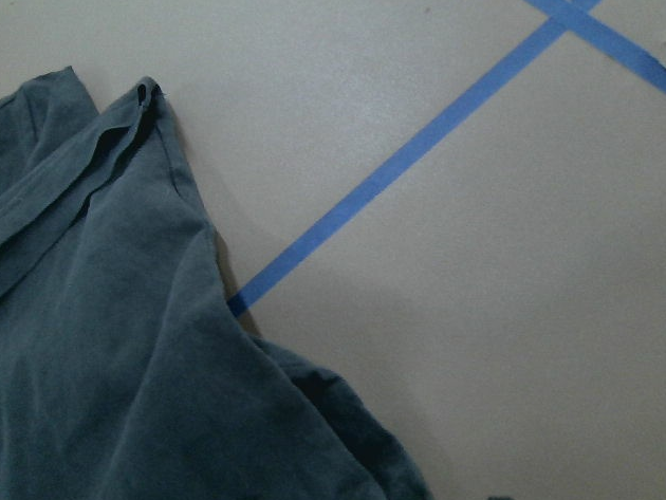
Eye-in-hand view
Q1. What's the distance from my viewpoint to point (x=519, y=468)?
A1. About 16.3 cm

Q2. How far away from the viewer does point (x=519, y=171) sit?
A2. About 19.4 cm

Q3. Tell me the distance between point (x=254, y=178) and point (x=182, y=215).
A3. About 3.8 cm

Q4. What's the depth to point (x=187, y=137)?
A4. About 26.2 cm

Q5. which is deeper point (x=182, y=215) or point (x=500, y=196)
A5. Point (x=182, y=215)

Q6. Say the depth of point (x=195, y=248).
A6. About 22.3 cm

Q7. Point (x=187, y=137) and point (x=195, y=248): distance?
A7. About 7.3 cm

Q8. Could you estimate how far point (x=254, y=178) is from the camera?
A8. About 23.8 cm

